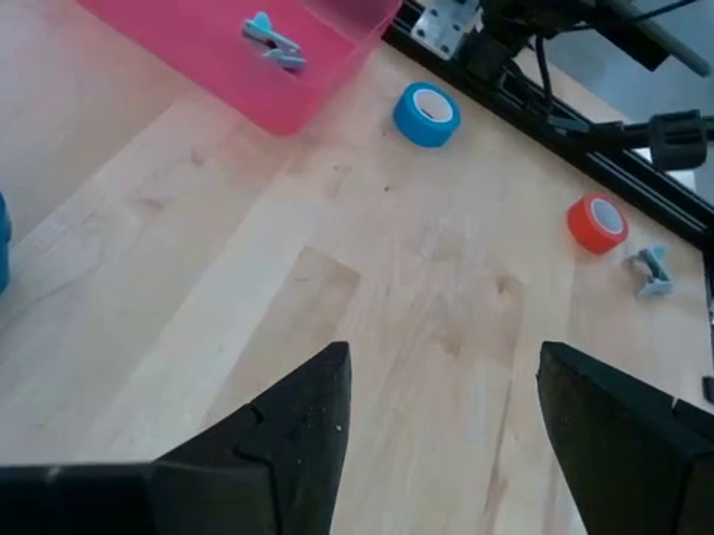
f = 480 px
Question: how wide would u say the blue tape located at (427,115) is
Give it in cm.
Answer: The blue tape located at (427,115): about 6.1 centimetres.

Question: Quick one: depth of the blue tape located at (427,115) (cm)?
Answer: The camera is 44.8 centimetres from the blue tape located at (427,115).

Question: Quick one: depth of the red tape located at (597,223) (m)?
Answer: 0.482 metres or so.

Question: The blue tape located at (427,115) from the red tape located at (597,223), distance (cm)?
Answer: Approximately 20.1 centimetres.

